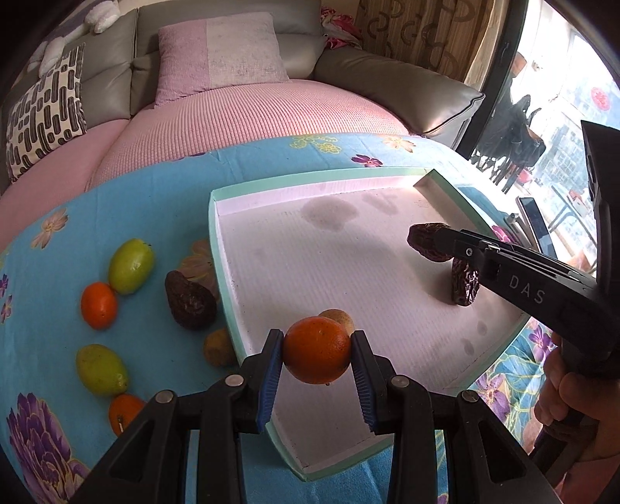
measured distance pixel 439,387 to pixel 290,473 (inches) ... 5
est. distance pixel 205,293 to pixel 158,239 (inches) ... 4
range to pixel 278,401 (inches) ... 5
